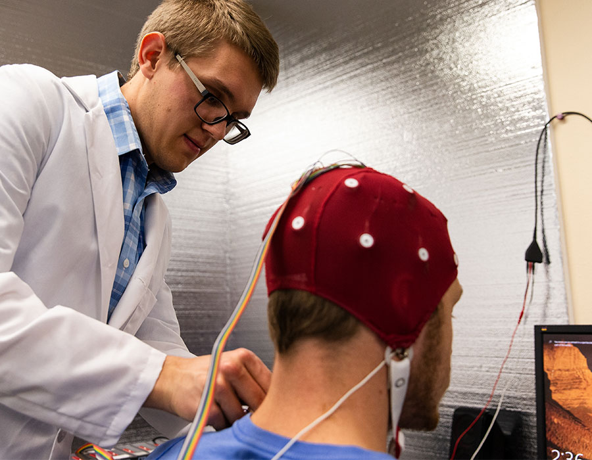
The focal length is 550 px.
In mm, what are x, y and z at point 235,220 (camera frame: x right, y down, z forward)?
(-273, -43, 2467)

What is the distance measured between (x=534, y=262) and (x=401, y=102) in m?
0.72

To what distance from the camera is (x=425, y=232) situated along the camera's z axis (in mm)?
729

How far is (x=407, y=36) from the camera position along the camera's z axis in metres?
1.90

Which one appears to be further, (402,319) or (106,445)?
(106,445)

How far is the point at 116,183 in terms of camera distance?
46.6 inches

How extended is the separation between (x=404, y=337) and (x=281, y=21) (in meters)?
2.02

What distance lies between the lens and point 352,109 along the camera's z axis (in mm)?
2061

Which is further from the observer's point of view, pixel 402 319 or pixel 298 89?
pixel 298 89

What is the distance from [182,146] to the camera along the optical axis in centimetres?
128

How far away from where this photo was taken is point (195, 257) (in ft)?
7.74

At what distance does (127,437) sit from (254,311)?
677 millimetres

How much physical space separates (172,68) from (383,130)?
90 centimetres

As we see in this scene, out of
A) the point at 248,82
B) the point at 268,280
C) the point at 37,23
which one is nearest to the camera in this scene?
the point at 268,280

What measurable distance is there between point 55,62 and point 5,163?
1.27 m

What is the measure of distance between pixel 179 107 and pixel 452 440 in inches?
44.0

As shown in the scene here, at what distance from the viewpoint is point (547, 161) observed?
4.95 feet

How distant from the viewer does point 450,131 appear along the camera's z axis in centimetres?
173

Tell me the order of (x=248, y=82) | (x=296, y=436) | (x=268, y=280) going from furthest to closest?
1. (x=248, y=82)
2. (x=268, y=280)
3. (x=296, y=436)

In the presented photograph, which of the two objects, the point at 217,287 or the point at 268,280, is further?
the point at 217,287

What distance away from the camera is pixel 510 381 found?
150cm

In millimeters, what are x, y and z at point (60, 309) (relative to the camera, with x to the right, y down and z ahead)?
(-357, 121, 833)

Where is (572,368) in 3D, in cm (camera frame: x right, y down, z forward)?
(65, 33, 129)
